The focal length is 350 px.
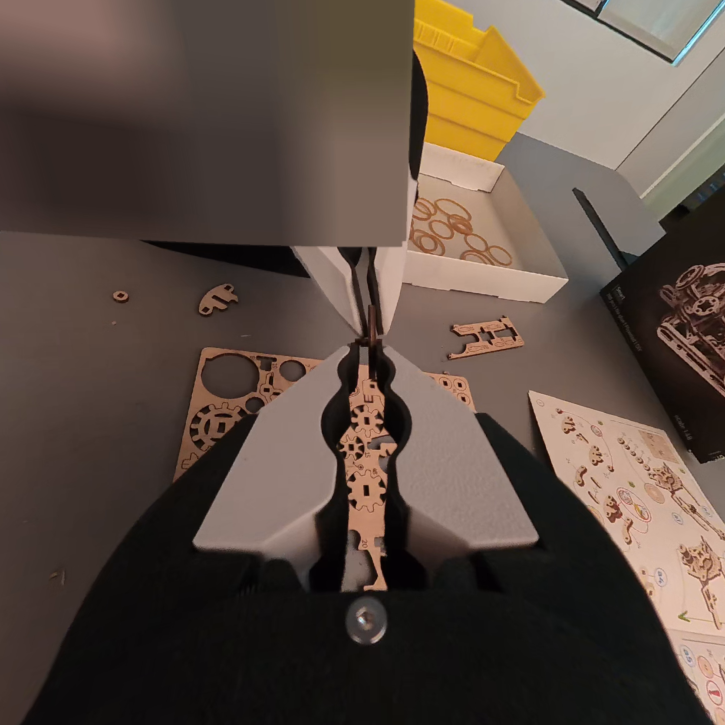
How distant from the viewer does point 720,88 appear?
2310 millimetres

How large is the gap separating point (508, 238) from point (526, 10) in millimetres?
2736

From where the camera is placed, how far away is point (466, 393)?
9.91 inches

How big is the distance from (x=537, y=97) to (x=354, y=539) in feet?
1.50

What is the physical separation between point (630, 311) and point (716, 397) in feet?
0.38

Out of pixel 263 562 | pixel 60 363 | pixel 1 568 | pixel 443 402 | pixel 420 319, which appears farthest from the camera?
pixel 420 319

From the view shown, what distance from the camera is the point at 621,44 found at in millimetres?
2286

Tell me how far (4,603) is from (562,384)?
1.161ft

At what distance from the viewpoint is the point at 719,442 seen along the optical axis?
0.899 feet

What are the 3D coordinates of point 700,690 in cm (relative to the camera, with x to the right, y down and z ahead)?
(19.0, 18.4, 18.3)

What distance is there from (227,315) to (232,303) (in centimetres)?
1.1

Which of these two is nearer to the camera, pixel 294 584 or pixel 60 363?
pixel 294 584

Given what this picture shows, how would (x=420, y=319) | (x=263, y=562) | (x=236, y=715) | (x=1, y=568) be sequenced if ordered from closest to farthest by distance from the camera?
(x=236, y=715) → (x=263, y=562) → (x=1, y=568) → (x=420, y=319)

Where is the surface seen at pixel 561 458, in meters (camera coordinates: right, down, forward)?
(0.139, 0.067, 0.237)

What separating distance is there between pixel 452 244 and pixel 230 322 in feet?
0.78

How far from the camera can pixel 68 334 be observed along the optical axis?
19.5 centimetres

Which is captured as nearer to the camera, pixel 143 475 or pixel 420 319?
pixel 143 475

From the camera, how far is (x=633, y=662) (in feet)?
0.15

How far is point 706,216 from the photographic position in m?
0.30

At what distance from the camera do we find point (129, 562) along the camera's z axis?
0.06 m

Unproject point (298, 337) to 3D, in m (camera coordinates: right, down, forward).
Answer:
(-0.043, -0.016, 0.238)

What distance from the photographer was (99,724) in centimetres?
4.0
